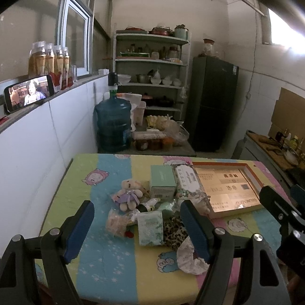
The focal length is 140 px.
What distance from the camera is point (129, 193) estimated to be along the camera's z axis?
349mm

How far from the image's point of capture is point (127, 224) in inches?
11.06

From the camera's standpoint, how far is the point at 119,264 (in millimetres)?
231

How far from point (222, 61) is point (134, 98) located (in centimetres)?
134.1

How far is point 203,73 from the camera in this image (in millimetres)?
1643

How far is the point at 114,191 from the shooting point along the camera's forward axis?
0.405 meters

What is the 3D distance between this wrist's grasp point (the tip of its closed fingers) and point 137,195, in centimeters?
23.6

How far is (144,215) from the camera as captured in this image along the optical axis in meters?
0.291

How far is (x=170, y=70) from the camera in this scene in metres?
1.951

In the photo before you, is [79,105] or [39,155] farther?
[79,105]

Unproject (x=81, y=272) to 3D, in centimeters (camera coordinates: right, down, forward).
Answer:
(-14.3, 24.9, 19.5)

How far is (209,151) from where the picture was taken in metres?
2.262

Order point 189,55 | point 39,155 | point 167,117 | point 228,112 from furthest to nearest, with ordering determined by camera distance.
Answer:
point 228,112 > point 189,55 > point 167,117 > point 39,155

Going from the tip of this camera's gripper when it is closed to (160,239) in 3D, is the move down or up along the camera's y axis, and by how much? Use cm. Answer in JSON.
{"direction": "down", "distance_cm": 13.7}

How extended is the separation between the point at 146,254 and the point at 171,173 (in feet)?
0.737

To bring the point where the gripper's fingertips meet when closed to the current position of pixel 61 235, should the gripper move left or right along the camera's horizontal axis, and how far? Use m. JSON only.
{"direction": "left", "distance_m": 0.039}

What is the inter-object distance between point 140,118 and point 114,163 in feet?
3.499

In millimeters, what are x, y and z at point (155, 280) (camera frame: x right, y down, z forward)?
(13, 258, 209)

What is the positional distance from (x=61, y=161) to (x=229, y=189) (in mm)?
614

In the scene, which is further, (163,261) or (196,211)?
(163,261)

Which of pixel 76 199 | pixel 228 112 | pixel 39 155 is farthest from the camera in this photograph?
pixel 228 112

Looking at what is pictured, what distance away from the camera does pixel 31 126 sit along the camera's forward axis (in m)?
0.263

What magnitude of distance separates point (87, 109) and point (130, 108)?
1.103 ft

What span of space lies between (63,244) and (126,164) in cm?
46.6

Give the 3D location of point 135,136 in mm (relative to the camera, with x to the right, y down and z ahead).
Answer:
(-131, -128, 1101)

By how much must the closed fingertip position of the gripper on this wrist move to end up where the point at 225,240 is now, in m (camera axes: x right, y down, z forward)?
(0.057, 0.004, -0.062)

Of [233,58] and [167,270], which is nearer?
[167,270]
